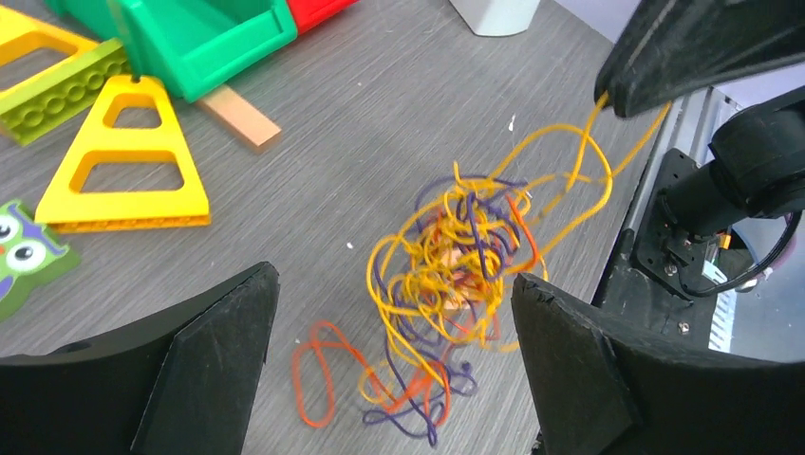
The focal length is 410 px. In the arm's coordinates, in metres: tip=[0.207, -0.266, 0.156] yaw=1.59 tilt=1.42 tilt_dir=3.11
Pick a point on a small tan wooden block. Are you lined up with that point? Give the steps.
Small tan wooden block: pixel (225, 104)
Where the gripper would land, going straight down: (336, 365)
Error right in the image ≈ -0.105 m
Error up in the image ≈ 0.190 m
Image right, in the arm's axes = (cos(yaw), sin(yaw)) = (cos(1.59), sin(1.59)) = (-0.019, 1.000)
Image up, in the arm's axes = (-sin(yaw), cos(yaw)) = (-1.000, -0.019)
Move = error right × image right + error up × image up = -0.105 × (-0.019, 1.000) + 0.190 × (-1.000, -0.019) = (-0.188, -0.109) m
Goal = tip + move = (0.207, -0.266) + (-0.188, -0.109) = (0.019, -0.375) m
Length of the move = √((-0.188)² + (-0.109)²) = 0.217 m
Lined up (within 0.02 m)? 0.217 ≥ 0.02, so no
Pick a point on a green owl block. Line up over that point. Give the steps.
Green owl block: pixel (37, 260)
Where the gripper would land, going straight down: (336, 365)
Error right in the image ≈ -0.176 m
Error up in the image ≈ 0.043 m
Image right, in the arm's axes = (cos(yaw), sin(yaw)) = (cos(1.59), sin(1.59)) = (-0.019, 1.000)
Image up, in the arm's axes = (-sin(yaw), cos(yaw)) = (-1.000, -0.019)
Move = error right × image right + error up × image up = -0.176 × (-0.019, 1.000) + 0.043 × (-1.000, -0.019) = (-0.040, -0.177) m
Goal = tip + move = (0.207, -0.266) + (-0.040, -0.177) = (0.167, -0.443) m
Length of the move = √((-0.040)² + (-0.177)²) = 0.181 m
Already lined up (within 0.02 m)? 0.181 ≥ 0.02, so no
